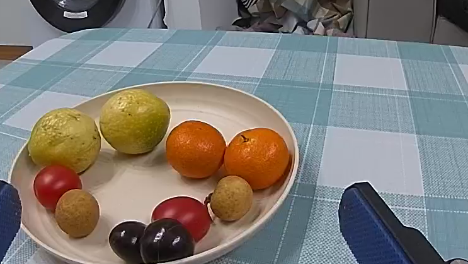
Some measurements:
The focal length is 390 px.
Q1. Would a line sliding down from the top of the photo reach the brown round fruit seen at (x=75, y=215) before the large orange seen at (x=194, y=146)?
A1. no

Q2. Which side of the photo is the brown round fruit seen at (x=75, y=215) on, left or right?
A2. left

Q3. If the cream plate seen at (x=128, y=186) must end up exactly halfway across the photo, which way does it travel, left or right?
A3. right

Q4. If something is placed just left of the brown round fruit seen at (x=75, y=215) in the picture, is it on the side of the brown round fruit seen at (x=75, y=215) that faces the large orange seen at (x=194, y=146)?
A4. no

